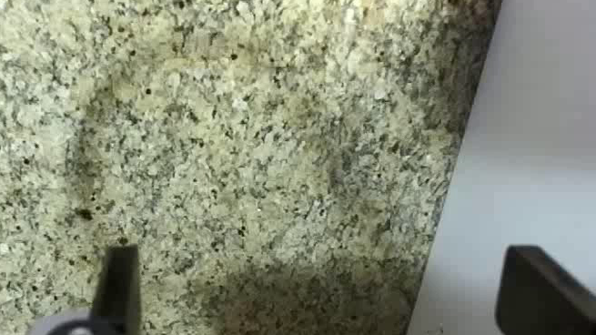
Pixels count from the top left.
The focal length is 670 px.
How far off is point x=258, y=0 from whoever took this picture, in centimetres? roughly 54 centimetres
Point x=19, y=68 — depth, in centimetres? roughly 50 centimetres
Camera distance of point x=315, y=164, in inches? roughly 24 inches
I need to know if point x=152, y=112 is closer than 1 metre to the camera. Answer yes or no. yes
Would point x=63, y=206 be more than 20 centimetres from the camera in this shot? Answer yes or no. yes
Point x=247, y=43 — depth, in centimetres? roughly 55 centimetres
